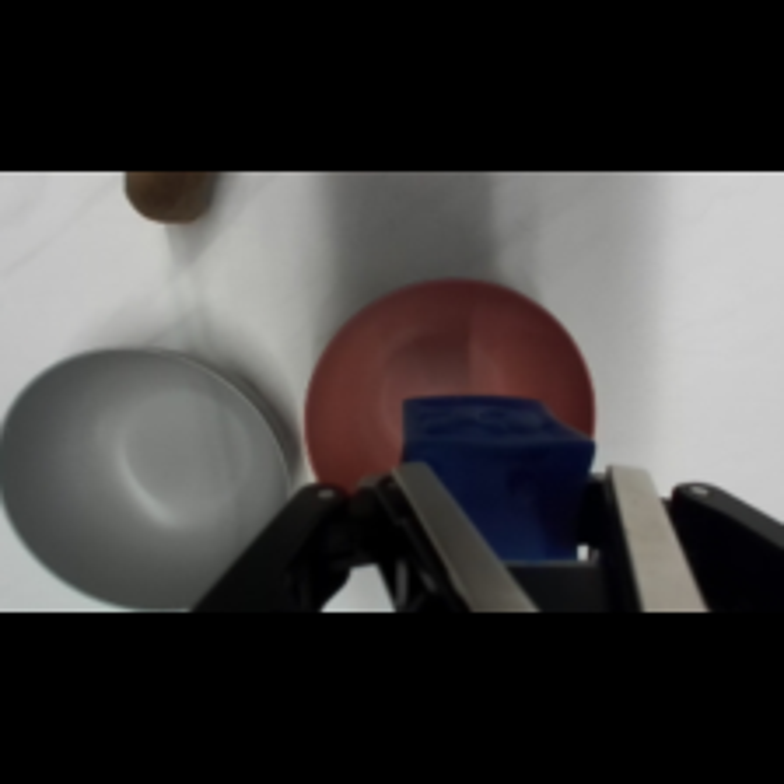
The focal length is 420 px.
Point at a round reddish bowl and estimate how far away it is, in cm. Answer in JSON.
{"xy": [435, 337], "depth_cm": 29.1}
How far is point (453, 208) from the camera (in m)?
0.278
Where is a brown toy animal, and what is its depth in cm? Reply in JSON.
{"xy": [166, 197], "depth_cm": 22.5}
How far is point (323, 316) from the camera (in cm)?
29.3
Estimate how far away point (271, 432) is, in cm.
25.0
